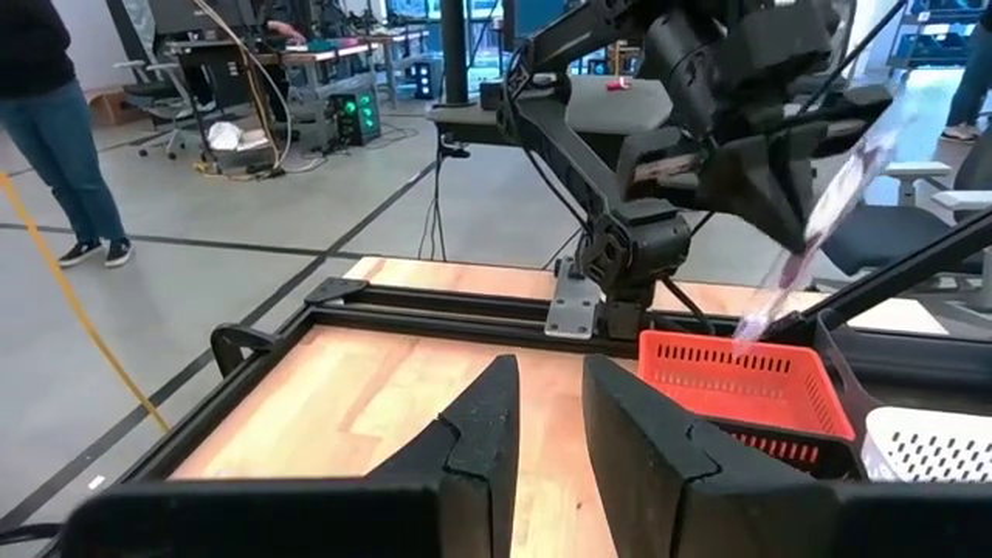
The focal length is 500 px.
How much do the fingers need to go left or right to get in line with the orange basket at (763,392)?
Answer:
right by 23.1 centimetres
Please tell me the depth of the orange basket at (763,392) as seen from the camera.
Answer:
45.8 centimetres
